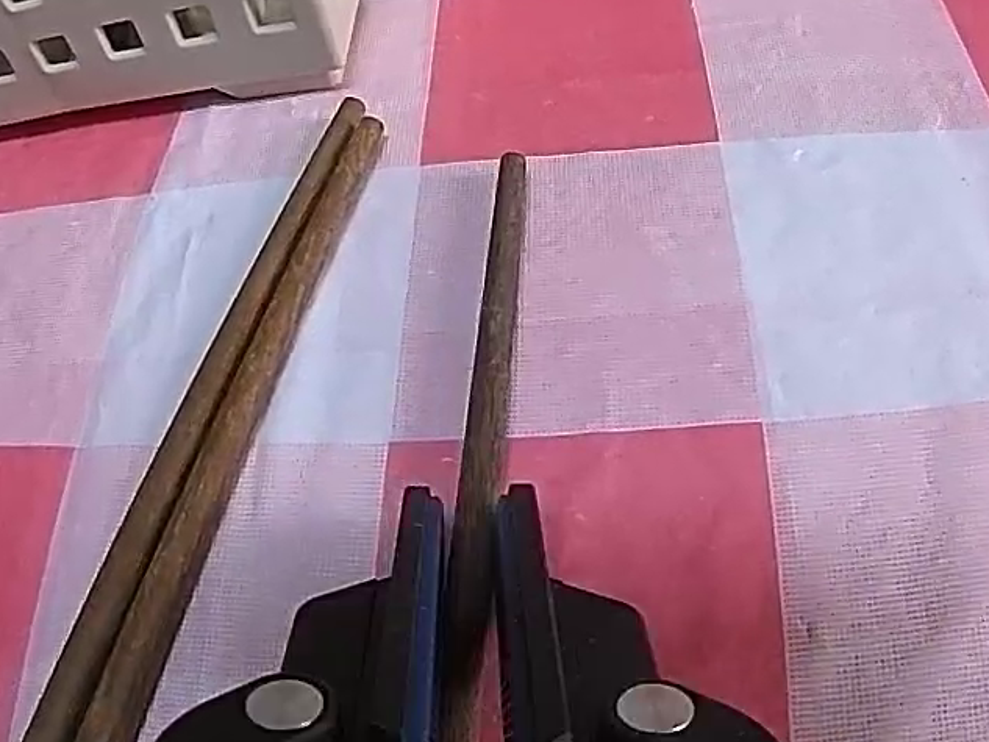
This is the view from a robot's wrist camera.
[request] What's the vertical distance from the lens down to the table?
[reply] 12.6 centimeters
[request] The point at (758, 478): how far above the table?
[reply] 0.0 centimeters
